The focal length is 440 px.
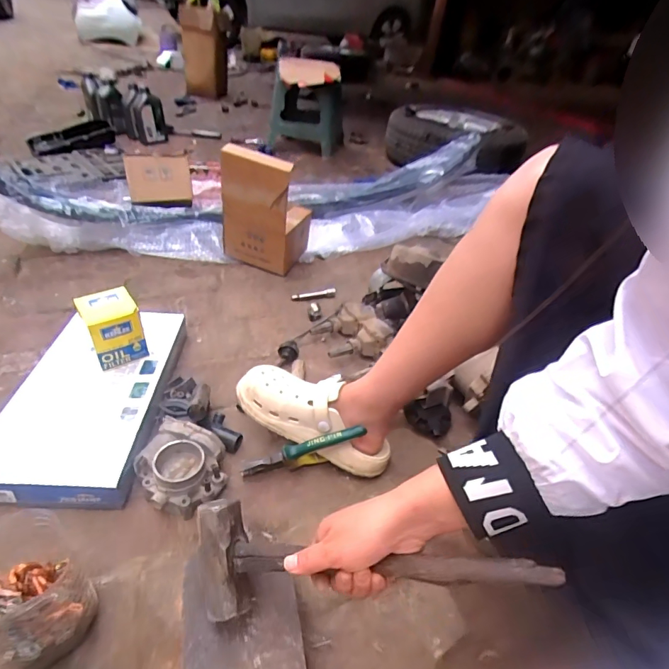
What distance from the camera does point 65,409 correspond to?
64.4 centimetres

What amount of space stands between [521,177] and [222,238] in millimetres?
868

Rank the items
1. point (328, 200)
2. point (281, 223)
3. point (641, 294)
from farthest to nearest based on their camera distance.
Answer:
point (328, 200), point (281, 223), point (641, 294)

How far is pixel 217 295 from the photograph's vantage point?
0.963m

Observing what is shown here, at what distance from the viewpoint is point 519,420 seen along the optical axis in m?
0.338

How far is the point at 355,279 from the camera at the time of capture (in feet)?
3.686

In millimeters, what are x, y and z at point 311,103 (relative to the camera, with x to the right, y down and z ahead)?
(-120, -1210, 2280)

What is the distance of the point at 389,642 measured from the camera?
0.512m

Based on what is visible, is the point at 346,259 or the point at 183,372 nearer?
the point at 183,372

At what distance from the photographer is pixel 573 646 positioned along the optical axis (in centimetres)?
51.5

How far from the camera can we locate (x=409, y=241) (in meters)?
1.286

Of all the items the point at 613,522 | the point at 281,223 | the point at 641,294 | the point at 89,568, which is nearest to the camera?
the point at 641,294

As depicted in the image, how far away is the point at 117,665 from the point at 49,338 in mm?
580

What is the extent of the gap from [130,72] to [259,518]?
2573mm

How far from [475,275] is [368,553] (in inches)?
11.61

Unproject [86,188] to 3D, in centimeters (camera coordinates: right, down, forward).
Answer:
(-65.9, -38.9, 116.0)

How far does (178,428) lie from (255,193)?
54.7 cm

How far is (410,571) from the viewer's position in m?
0.354

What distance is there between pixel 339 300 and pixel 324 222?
12.56 inches

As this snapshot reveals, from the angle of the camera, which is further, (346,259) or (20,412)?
(346,259)

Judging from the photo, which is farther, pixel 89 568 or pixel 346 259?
pixel 346 259

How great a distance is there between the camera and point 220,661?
426 mm

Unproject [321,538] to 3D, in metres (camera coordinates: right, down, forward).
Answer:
(-0.012, 0.180, 0.383)
